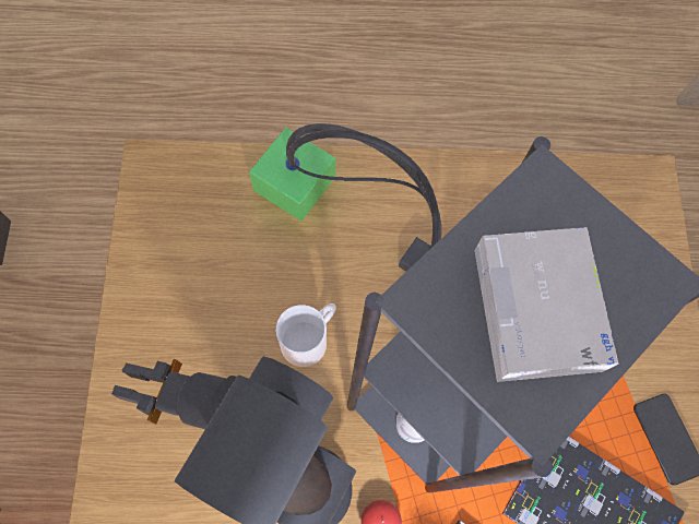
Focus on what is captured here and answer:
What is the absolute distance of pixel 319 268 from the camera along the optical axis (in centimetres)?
126.9

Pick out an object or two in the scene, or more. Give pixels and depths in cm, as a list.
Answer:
- box [544,305]: 54.6 cm
- book [587,493]: 113.0 cm
- mug [304,333]: 122.2 cm
- phone [668,439]: 117.3 cm

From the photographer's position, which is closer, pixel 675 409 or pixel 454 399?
pixel 454 399

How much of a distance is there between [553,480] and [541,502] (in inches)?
1.63

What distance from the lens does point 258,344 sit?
1.217 meters

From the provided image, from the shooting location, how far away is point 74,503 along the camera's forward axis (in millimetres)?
1119

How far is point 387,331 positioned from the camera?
123.2 cm

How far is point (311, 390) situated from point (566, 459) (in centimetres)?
54.4

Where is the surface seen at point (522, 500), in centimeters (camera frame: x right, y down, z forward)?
(28.4, 39.2, 112.3)

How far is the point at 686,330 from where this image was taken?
1.248 meters

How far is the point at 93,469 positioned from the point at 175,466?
13.5cm

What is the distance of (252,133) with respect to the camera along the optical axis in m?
2.311

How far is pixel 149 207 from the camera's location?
51.19 inches

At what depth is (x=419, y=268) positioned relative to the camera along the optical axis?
23.31 inches

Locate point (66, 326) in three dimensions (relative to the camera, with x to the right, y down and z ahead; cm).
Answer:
(-85.7, 19.6, 206.9)

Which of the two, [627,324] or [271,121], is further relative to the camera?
[271,121]

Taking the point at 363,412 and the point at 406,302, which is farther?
the point at 363,412

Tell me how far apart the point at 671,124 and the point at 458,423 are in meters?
1.920
